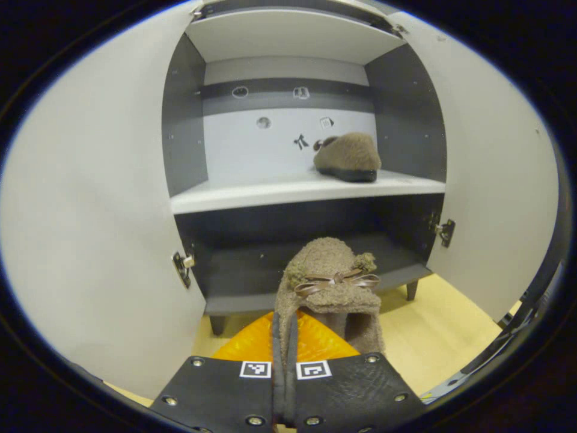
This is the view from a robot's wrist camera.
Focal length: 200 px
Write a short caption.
Putting fuzzy shoes away in an open cabinet.
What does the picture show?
A gripper holds a fuzzy brown shoe with a bow in front of an open cabinet that has a similar shoe inside.
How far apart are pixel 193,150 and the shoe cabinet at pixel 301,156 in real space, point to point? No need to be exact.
roughly 0.27 m
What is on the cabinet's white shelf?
A fuzzy brown shoe with a dark sole is on the white shelf.
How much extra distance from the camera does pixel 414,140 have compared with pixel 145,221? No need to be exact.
roughly 0.19 m
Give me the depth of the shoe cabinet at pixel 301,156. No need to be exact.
roughly 0.48 m
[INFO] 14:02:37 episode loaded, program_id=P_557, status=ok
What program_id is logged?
P_557
